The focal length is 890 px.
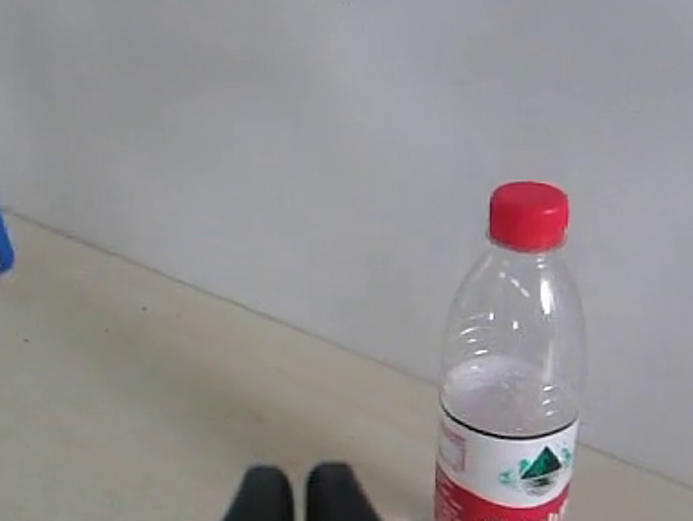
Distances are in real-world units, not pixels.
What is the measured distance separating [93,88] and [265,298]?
0.234m

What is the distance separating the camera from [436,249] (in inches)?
23.87

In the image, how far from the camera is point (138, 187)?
777 millimetres

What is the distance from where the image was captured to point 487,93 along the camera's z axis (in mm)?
539

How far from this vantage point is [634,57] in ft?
1.575

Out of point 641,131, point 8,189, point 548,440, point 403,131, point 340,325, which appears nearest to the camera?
point 548,440

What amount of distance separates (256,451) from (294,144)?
8.66 inches

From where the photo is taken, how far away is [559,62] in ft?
1.660

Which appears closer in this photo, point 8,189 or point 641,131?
point 641,131

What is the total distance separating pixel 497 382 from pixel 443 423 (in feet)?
0.126

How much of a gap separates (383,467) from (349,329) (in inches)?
5.53

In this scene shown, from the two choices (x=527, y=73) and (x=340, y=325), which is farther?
(x=340, y=325)

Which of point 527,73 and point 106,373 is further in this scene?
point 106,373

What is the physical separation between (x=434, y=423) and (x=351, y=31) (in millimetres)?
267

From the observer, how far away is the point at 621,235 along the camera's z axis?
1.714 ft

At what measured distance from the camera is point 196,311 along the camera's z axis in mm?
750

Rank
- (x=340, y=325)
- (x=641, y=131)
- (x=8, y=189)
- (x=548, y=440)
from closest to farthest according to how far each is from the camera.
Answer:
(x=548, y=440), (x=641, y=131), (x=340, y=325), (x=8, y=189)

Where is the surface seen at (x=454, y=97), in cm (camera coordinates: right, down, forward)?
(6.6, -9.9, 55.3)

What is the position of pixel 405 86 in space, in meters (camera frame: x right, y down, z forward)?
(0.037, -0.110, 0.572)

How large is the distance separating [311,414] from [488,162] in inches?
8.37

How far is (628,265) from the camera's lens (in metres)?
0.527

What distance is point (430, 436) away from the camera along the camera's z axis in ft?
1.975

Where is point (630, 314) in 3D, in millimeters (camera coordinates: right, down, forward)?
(167, 32, 538)
